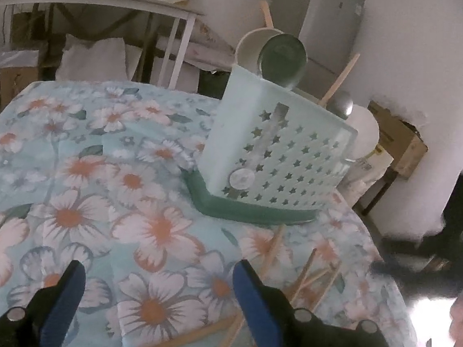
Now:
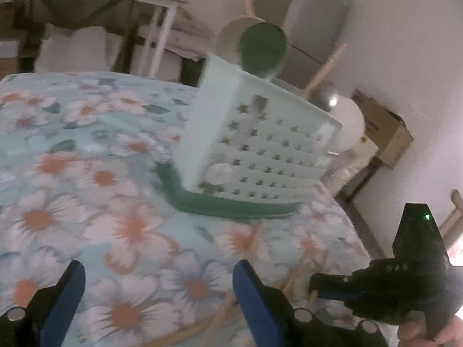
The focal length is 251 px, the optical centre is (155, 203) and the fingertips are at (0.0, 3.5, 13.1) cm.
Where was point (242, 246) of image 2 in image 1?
[263, 250]
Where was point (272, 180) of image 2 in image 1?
[292, 186]
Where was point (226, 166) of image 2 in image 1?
[249, 172]
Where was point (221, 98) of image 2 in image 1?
[243, 106]
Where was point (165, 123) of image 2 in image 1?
[188, 132]
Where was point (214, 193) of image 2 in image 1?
[237, 198]
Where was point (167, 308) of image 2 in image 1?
[194, 305]
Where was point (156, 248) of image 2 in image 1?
[183, 248]
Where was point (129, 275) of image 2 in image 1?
[156, 273]
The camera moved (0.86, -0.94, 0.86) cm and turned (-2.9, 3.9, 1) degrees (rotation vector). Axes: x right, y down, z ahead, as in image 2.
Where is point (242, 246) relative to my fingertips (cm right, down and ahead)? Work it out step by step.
Same point in image 1: (263, 250)
Lens distortion: large, but it has little effect on this depth
Without the rotation = (263, 250) rotated by (2.9, -3.9, -1) degrees = (243, 234)
Disparity in y = 234 - 246 = -12 px
Pixels from centre = 234 - 203 = 31 px
Depth = (focal length × move down - pixels from centre × move ahead) / disparity = (251 × (-0.94) - 31 × 0.86) / (-12) = (-235.94 - 26.66) / (-12) = -262.6 / (-12) = 21.9 cm
Right of the camera ≈ 7.9 cm
Down from the camera ≈ 4.0 cm
From the fingertips = (right, down, depth) - fingertips = (7.9, 4.0, 21.9) - (0.0, 3.5, 13.1) = (7.9, 0.5, 8.8) cm
Between the fingers? no
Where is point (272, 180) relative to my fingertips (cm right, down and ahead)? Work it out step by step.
Same point in image 1: (292, 186)
Lens distortion: too large to triangulate
Estimated depth ≈ 23.5 cm
Right of the camera ≈ 11.8 cm
Down from the camera ≈ -2.3 cm
From the fingertips = (right, down, depth) - fingertips = (11.8, -2.3, 23.5) - (0.0, 3.5, 13.1) = (11.8, -5.8, 10.4) cm
Between the fingers? no
